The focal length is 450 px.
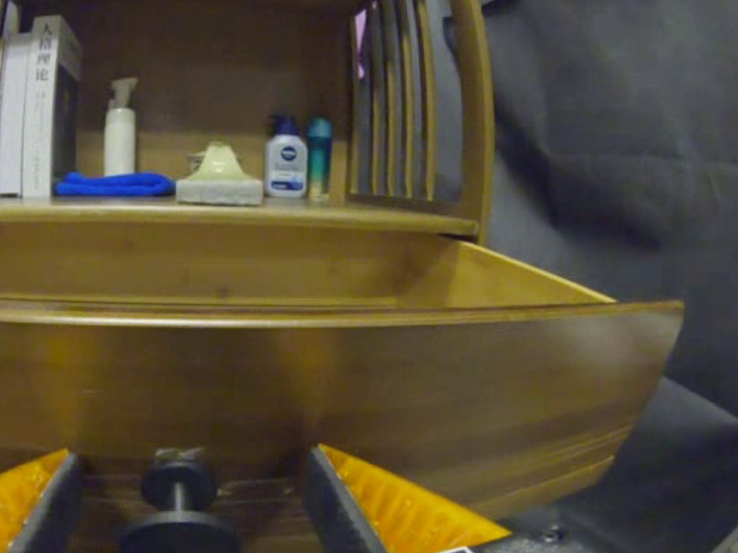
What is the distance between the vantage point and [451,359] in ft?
0.529

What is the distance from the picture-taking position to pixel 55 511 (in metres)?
0.083

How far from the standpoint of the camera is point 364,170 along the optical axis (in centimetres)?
64.9

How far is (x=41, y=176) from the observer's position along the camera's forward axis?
393 millimetres

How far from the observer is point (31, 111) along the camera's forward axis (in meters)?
0.370

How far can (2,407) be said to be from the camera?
10.2cm

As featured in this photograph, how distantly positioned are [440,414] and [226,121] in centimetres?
58.6

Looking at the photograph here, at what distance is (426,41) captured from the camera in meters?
0.445

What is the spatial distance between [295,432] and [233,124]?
0.586 m

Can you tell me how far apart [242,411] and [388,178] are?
0.474 meters

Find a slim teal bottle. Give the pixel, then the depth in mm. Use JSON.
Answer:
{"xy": [319, 154], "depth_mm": 651}

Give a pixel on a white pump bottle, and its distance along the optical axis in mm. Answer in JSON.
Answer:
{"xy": [119, 130], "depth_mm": 506}

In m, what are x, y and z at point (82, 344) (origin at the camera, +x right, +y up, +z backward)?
(-0.080, -0.023, -0.109)

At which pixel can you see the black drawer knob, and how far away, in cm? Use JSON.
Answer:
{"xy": [178, 534], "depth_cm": 9.5}

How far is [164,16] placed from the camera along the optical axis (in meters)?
0.528

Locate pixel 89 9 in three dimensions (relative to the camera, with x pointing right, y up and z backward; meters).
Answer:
(-0.370, 0.482, -0.474)

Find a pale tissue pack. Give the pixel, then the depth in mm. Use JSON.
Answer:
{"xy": [219, 178], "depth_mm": 337}

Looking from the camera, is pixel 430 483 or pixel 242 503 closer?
pixel 242 503

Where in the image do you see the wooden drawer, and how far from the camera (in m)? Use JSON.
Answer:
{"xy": [175, 384], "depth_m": 0.123}

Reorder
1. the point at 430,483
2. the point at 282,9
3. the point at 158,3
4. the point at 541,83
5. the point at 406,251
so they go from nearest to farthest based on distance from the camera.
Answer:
the point at 430,483
the point at 406,251
the point at 158,3
the point at 282,9
the point at 541,83

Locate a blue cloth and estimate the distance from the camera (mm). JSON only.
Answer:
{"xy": [114, 186], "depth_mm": 443}

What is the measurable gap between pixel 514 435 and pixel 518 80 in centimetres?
90.7

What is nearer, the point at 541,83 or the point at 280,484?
the point at 280,484
